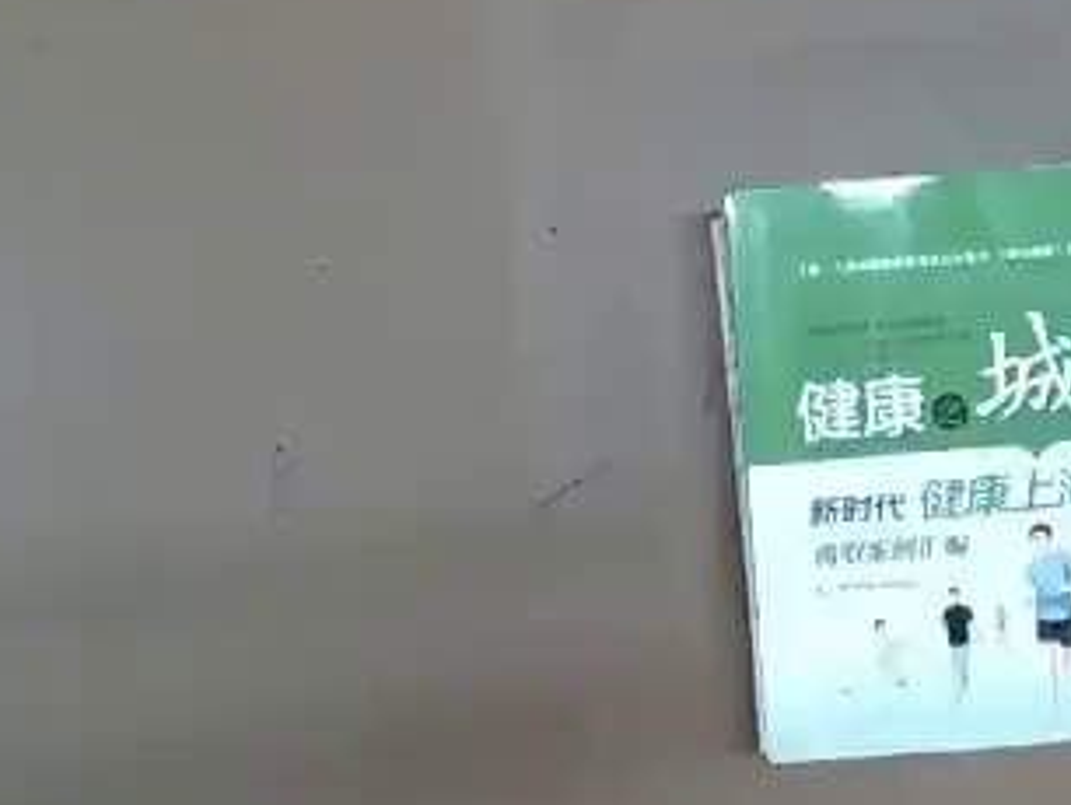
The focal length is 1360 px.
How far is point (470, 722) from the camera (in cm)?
61.4
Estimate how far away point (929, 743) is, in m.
0.57
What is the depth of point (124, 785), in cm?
61.6
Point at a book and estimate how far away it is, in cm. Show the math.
Pixel: (932, 337)
Endpoints: (929, 177), (968, 746)
Apparent span = √((968 − 929)² + (746 − 177)²) = 570 px
Physical span ≈ 23.8 cm
Depth = focal length × physical span ÷ apparent span = 1360 × 23.8 ÷ 570 = 56.8 cm
